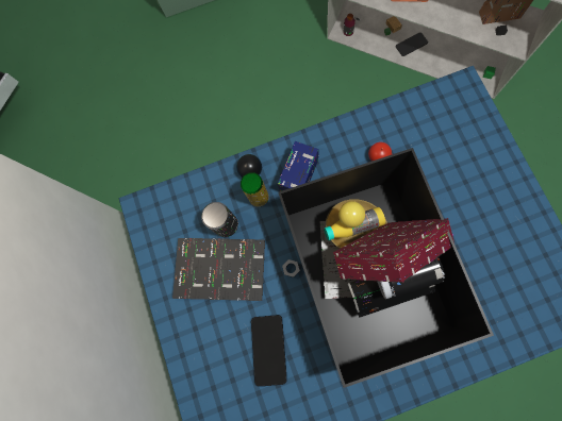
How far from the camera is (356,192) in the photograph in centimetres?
106.3

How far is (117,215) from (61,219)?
1.022ft

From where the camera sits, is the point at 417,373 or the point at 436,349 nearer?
the point at 436,349

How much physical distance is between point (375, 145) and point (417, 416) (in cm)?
116.2

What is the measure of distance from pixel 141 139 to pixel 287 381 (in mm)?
1407

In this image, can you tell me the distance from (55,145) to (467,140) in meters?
1.823

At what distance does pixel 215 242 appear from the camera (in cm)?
104.9

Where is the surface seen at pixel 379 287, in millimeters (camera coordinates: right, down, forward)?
(212, 166, 873)

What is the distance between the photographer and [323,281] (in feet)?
3.345

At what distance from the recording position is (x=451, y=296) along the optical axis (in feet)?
2.961

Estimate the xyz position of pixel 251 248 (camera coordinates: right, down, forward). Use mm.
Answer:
(-73, 95, 1039)

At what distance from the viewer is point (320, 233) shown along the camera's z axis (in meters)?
1.013

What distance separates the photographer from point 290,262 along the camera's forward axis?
102.0 centimetres

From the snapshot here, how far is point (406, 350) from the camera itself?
888 millimetres

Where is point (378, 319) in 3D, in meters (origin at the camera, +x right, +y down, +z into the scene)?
(0.237, 0.265, 0.988)

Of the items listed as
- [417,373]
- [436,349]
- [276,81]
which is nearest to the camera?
[436,349]

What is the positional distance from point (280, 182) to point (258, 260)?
0.205m

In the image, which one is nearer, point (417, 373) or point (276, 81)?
point (417, 373)

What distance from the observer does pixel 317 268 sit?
3.372 ft

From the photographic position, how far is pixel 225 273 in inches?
40.54

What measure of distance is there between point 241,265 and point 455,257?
50.2cm

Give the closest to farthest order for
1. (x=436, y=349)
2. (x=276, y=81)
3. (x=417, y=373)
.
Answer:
(x=436, y=349)
(x=417, y=373)
(x=276, y=81)
